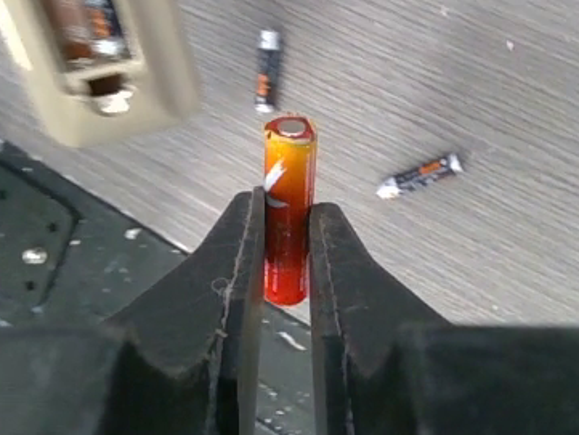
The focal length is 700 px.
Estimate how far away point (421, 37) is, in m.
0.34
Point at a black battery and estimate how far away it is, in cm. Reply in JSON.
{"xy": [270, 45], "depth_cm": 35.2}
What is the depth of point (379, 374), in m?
0.04
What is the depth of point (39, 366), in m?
0.03
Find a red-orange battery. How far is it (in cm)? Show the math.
Position in the image: (289, 134)
Edge pixels: (285, 305), (291, 116)
Size in the image = √((291 - 285)² + (305 - 116)²) = 189 px
Physical size ≈ 3.9 cm
Distance from the camera = focal length · physical size / size in the image = 700 · 3.9 / 189 = 14.4 cm
